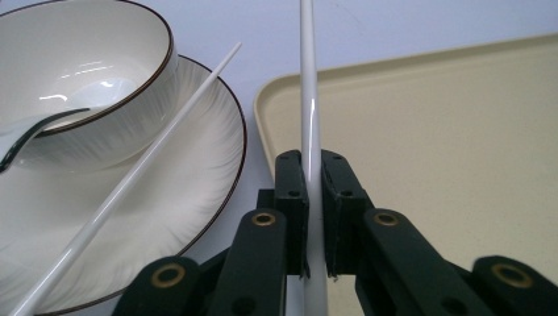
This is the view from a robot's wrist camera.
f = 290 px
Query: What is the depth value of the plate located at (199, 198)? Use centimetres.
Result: around 17.3 centimetres
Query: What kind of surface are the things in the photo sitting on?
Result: They are on a plain, pale bluish-white surface.
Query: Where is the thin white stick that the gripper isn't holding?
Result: Resting across the plate
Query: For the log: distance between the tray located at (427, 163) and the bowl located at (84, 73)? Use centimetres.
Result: around 24.3 centimetres
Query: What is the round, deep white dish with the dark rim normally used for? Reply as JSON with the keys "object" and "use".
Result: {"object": "bowl", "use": "holding food such as soup or cereal"}
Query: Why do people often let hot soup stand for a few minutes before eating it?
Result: They let it cool down so that it doesn't burn their mouth.
